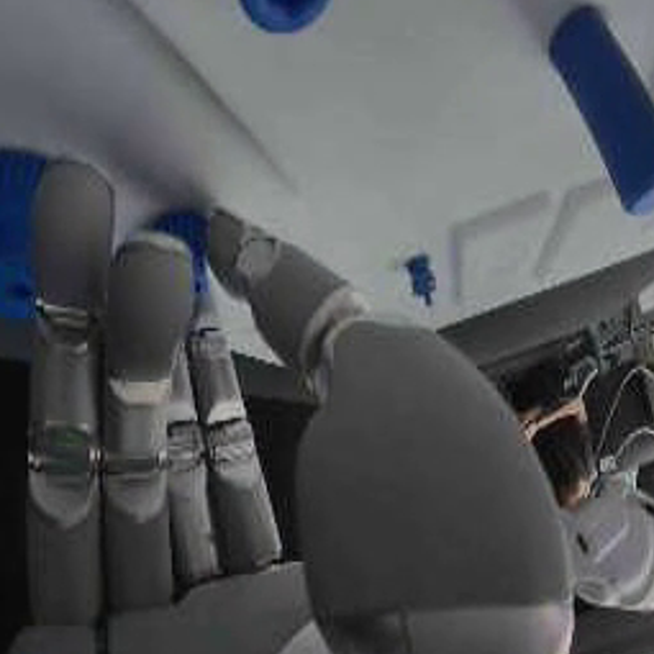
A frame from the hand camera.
Which one's further back, the spot at column 373, row 144 or the spot at column 334, row 201?
spot at column 334, row 201
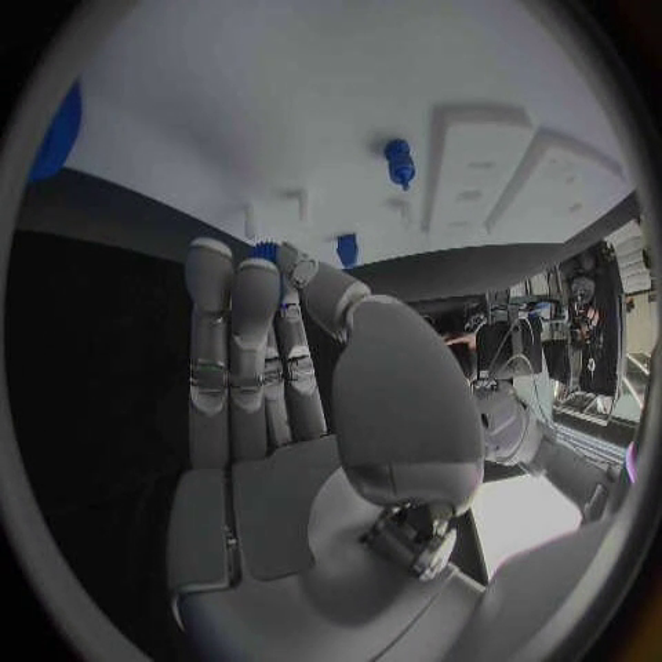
Which one's further back, the spot at column 484, row 235 or the spot at column 470, row 202?
spot at column 484, row 235
